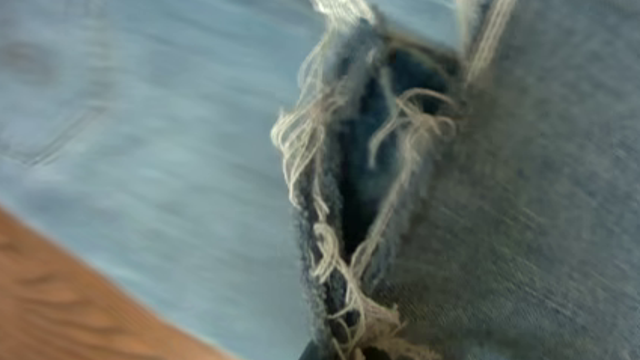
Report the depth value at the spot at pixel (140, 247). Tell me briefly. It's roughly 30.2 centimeters from the lens.
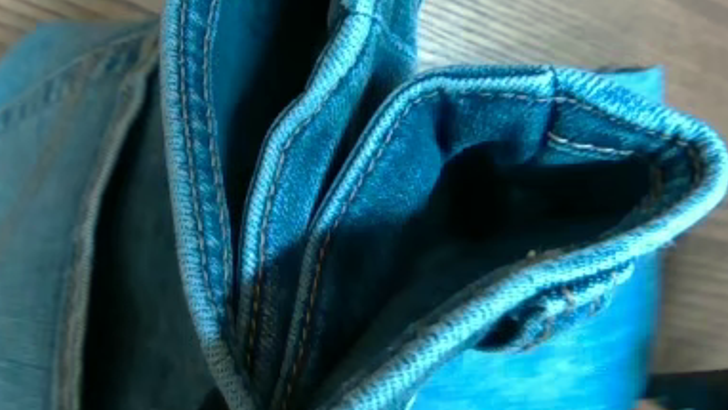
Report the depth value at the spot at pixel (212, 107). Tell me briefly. It's roughly 8.7 centimeters from the lens.
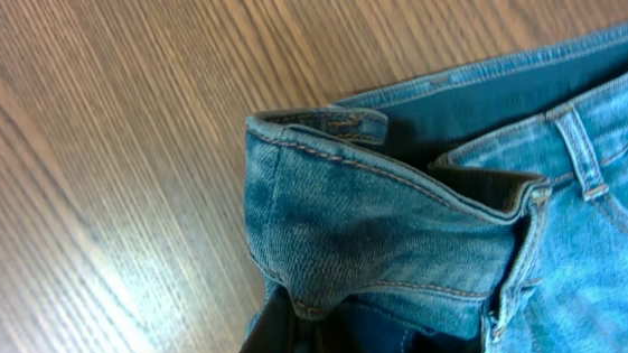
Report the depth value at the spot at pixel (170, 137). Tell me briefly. It's roughly 21.1 centimeters from the lens.
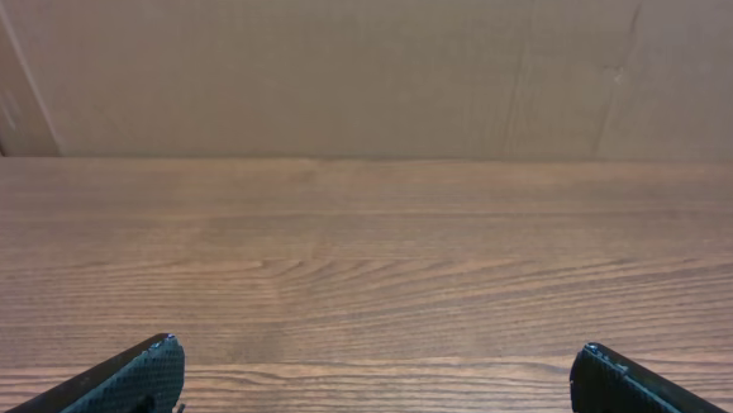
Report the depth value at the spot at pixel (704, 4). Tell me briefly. It's roughly 51.6 centimeters from the lens.
